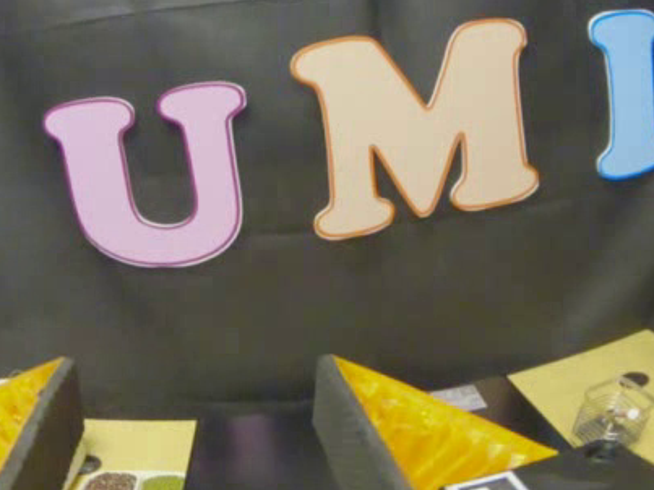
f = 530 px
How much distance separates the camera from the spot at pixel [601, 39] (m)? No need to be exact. 0.71 m.
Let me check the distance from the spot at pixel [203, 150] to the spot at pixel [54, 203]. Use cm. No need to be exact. 25 cm.
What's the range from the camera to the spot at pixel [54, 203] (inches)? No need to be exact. 28 in.
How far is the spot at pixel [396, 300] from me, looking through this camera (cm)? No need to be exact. 80 cm.
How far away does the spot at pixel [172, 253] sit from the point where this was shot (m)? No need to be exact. 0.75 m.
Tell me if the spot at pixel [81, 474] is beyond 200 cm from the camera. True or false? False.
